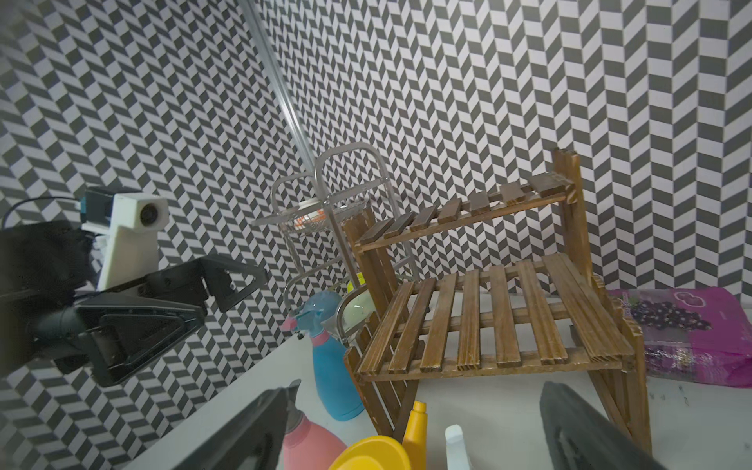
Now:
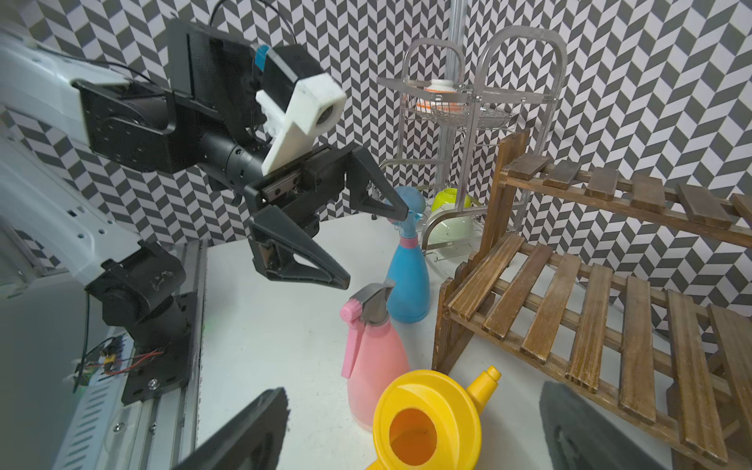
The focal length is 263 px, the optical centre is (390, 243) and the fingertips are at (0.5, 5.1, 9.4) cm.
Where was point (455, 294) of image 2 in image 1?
[362, 358]
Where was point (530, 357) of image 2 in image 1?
[429, 372]
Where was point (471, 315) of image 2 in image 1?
[378, 367]
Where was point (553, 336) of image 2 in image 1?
[444, 343]
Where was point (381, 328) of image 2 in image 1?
[297, 430]
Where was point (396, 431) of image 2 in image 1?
out of view
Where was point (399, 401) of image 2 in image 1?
out of view
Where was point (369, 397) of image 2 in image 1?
out of view
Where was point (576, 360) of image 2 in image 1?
[461, 351]
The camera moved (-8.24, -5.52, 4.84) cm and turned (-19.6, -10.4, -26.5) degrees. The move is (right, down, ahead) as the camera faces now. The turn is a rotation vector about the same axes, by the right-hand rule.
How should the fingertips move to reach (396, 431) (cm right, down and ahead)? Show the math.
Match in image 1: out of view, so can't triangulate
Depth by eye: about 23.5 cm
Right of the camera: about 0.4 cm
Down from the camera: about 15.6 cm
From the fingertips = (right, down, depth) - fingertips = (0.4, 15.6, 23.5) - (0.5, 5.1, 9.4) = (-0.1, 10.5, 14.1) cm
If I closed now, would that point be between the fingertips? no
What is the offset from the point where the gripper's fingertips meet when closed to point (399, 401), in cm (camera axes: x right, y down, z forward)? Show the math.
Match in image 1: out of view, so can't triangulate
Depth by eye: about 24.6 cm
Right of the camera: about 0.8 cm
Down from the camera: about 13.8 cm
From the fingertips = (right, down, depth) - fingertips = (0.8, 13.8, 24.6) - (0.5, 5.1, 9.4) = (0.3, 8.7, 15.2) cm
If I closed now, would that point be between the fingertips? no
